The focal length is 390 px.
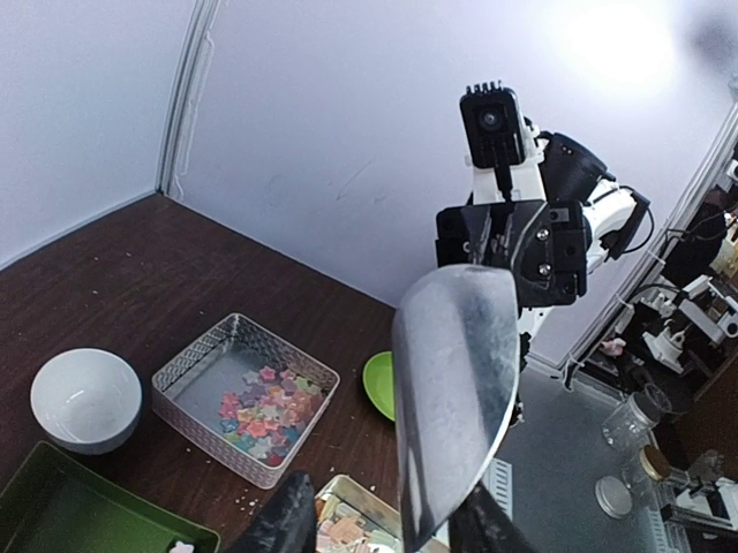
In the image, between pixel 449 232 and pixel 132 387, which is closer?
pixel 449 232

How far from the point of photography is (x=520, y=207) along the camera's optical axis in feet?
0.71

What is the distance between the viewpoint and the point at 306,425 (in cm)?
44.3

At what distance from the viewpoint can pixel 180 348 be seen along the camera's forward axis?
0.47m

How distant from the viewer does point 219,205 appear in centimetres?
82.5

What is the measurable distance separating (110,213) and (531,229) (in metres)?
0.75

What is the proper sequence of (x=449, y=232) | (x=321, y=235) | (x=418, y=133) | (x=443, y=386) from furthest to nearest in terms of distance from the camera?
(x=321, y=235), (x=418, y=133), (x=449, y=232), (x=443, y=386)

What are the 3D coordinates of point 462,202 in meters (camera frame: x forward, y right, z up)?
(0.705, 0.157, 0.161)

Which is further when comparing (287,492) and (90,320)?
(90,320)

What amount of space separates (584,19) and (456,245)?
583mm

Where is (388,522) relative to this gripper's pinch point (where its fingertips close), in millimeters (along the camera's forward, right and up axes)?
(276, 9, -200)

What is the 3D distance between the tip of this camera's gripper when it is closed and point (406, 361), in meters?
0.04

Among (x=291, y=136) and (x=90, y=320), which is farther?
(x=291, y=136)

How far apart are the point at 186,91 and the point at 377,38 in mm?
424

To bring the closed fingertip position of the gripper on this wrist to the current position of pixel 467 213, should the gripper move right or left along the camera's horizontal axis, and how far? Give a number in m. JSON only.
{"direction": "right", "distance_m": 0.052}

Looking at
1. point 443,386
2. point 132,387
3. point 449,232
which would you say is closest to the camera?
point 443,386

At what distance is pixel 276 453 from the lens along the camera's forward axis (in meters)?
0.40

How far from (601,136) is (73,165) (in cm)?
93.4

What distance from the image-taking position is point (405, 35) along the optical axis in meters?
0.58

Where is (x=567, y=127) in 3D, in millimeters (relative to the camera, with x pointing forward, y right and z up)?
(594, 335, 285)

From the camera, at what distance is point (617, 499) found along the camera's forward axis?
0.51 meters

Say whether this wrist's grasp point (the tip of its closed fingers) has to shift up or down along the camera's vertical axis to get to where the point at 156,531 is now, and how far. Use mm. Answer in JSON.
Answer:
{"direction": "down", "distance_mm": 177}

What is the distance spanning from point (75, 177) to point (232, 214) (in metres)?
0.37

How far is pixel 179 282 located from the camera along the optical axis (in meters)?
0.57

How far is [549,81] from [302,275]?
1.885ft

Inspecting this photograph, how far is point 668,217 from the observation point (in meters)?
0.61

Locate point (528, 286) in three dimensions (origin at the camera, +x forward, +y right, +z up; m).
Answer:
(0.196, 0.079, 0.001)
